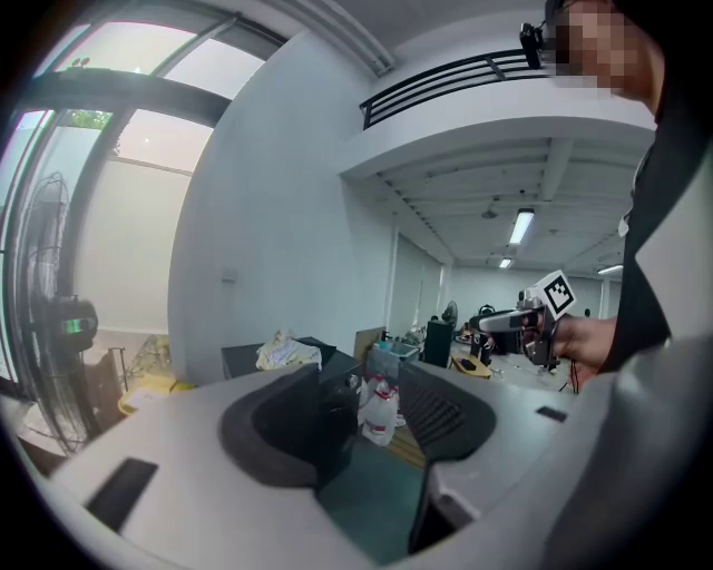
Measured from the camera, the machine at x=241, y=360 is 2 feet away.
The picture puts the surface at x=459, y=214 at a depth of 8 feet.
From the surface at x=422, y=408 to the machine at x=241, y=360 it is 3 feet.
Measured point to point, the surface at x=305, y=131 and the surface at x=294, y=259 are 4 feet apart.
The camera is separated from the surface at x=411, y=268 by 11 feet.
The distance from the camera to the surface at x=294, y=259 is 4 feet.
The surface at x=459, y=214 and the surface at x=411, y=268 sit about 5 feet from each other.
